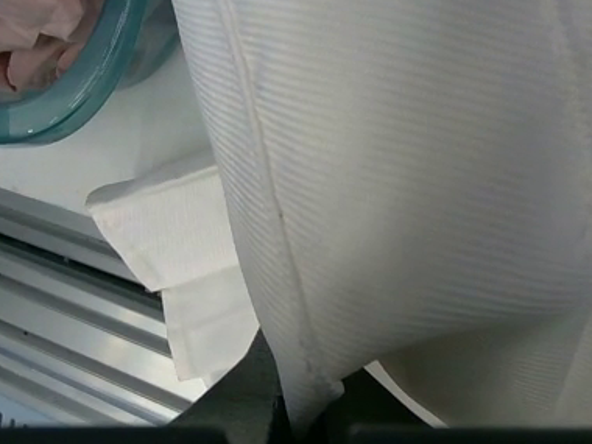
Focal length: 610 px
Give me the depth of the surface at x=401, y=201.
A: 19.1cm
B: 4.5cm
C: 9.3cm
C: 9.3cm

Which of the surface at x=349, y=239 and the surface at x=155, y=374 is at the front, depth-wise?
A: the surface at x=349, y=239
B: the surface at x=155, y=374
A: the surface at x=349, y=239

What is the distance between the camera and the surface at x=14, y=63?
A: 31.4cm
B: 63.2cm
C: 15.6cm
A: 31.4cm

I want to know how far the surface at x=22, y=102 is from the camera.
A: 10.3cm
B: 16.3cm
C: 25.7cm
C: 25.7cm

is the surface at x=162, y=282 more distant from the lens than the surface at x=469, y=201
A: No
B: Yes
B: Yes

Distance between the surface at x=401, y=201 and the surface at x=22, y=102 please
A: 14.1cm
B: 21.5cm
B: 21.5cm

